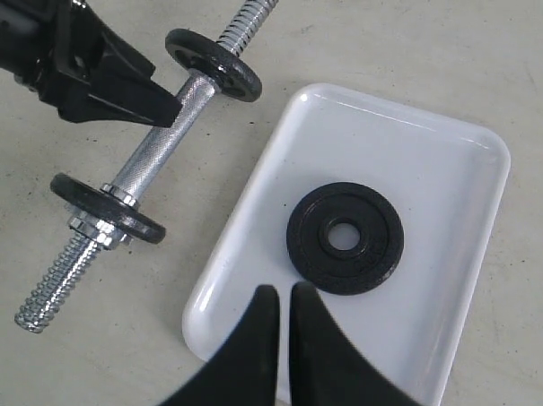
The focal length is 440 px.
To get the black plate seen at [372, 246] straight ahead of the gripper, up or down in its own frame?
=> down
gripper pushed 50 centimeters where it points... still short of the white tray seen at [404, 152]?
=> No
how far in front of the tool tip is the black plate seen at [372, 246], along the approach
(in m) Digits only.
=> 0.212
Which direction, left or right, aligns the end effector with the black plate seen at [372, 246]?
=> right
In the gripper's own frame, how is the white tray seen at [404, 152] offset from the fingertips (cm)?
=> right by 10.8 / down by 2.8 / forward by 27.9
